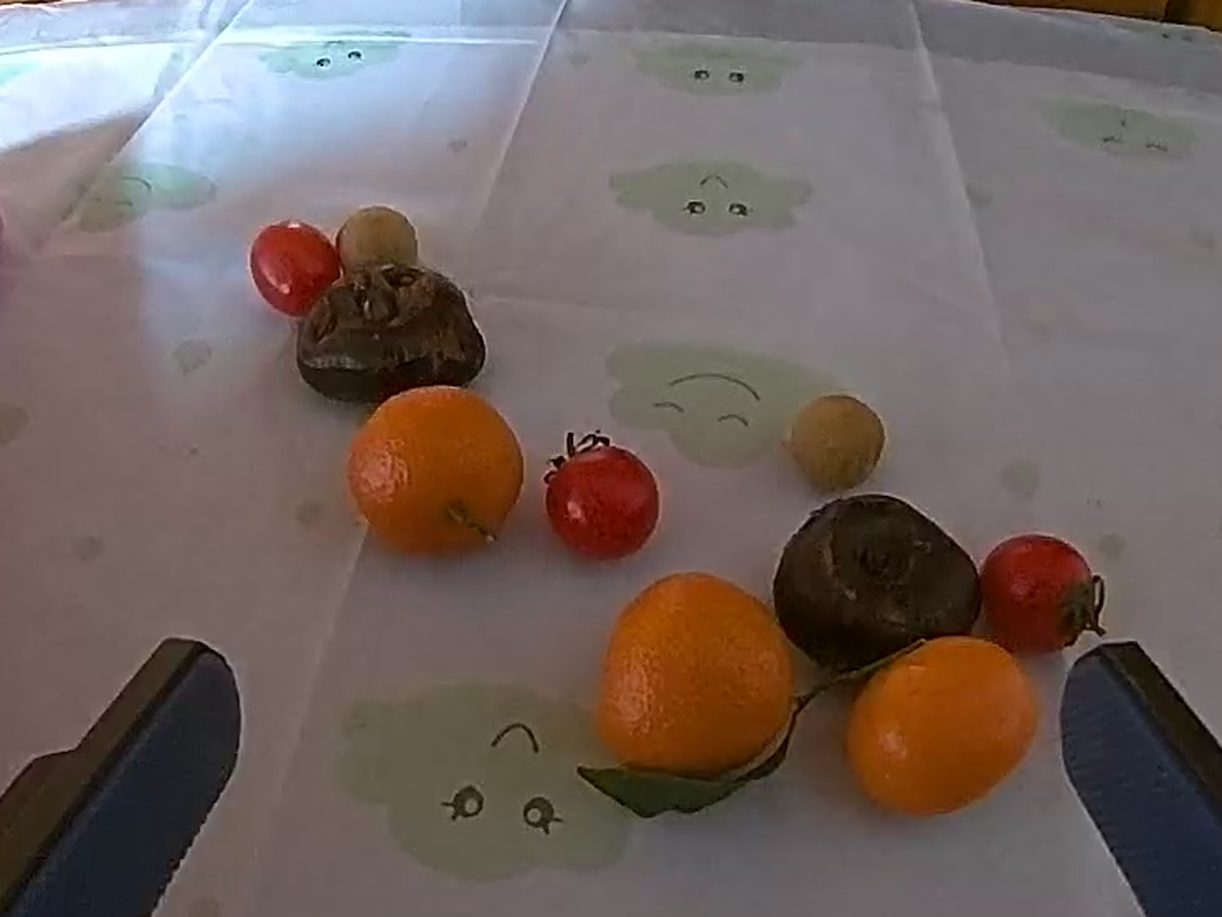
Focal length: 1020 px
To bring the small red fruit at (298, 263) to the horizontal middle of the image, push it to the right.
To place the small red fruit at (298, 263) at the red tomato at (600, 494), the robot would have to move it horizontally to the right in the image.
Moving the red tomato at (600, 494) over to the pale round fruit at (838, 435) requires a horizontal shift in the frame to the right.
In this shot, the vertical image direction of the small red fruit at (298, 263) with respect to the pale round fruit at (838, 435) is up.
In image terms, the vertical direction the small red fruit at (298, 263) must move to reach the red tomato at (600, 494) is down.
